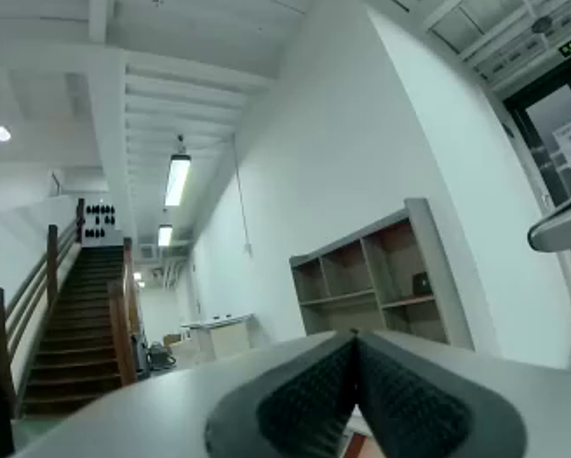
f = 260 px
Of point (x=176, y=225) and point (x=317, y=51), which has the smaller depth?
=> Point (x=317, y=51) is closer.
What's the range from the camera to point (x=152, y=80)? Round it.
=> 6 ft.
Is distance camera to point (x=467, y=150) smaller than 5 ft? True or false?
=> True.
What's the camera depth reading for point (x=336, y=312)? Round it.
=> I'd say 5 ft.
